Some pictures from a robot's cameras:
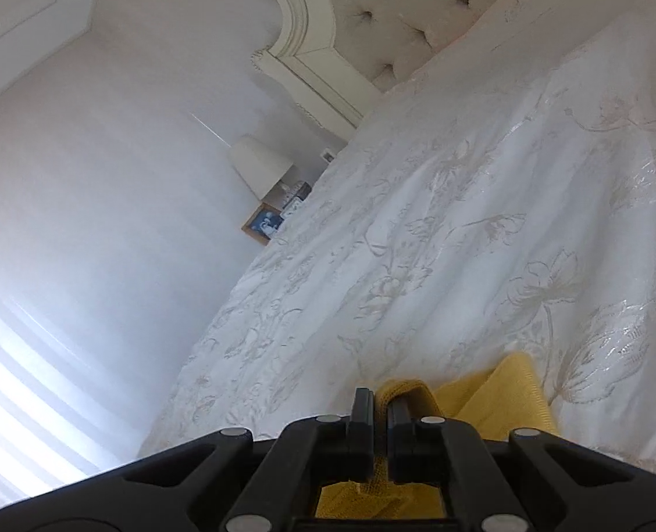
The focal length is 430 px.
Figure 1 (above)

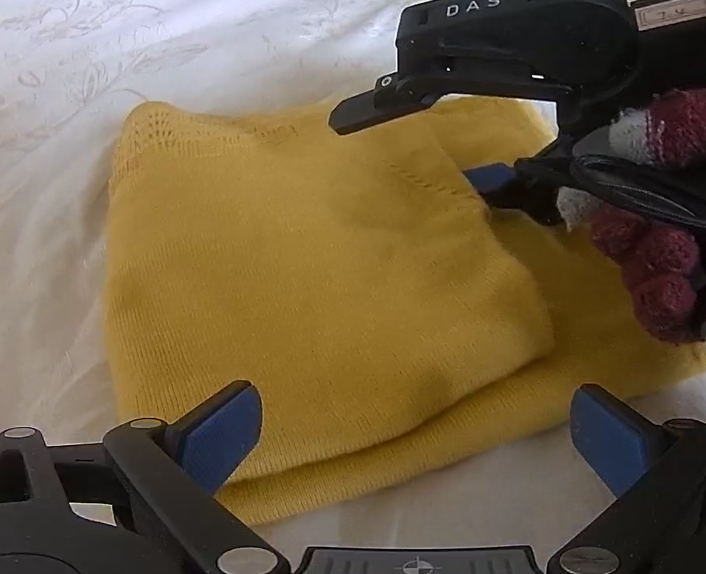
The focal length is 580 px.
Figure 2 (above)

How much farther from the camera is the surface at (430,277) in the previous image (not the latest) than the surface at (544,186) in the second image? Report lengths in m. 0.12 m
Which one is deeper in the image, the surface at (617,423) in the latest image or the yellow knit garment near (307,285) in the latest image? the yellow knit garment near (307,285) in the latest image
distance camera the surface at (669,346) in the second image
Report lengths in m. about 0.19 m
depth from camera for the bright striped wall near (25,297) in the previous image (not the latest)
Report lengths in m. about 1.27 m
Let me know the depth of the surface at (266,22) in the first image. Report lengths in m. about 1.29 m
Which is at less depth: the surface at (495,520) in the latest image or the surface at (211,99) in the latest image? the surface at (495,520) in the latest image
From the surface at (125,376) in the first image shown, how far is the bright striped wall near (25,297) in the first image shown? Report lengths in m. about 0.47 m
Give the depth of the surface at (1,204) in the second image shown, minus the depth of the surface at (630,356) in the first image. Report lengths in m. 0.13 m
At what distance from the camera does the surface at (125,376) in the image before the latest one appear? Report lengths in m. about 1.37 m
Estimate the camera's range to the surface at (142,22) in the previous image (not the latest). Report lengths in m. about 1.52 m
